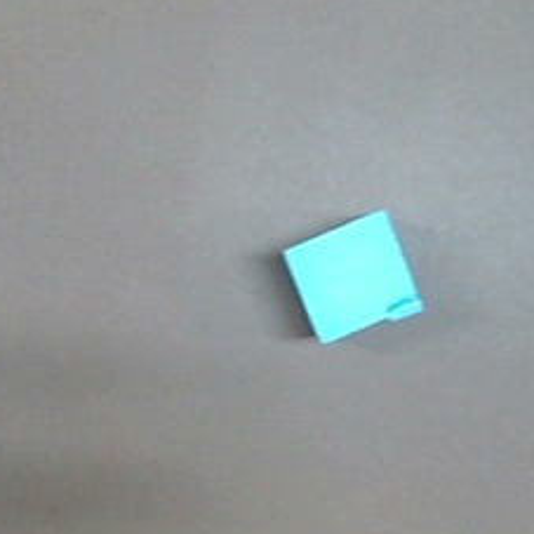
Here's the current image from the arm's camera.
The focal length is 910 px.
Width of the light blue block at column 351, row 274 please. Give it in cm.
It measures about 6.4 centimetres.

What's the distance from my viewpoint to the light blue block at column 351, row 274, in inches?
It's about 20.7 inches away.

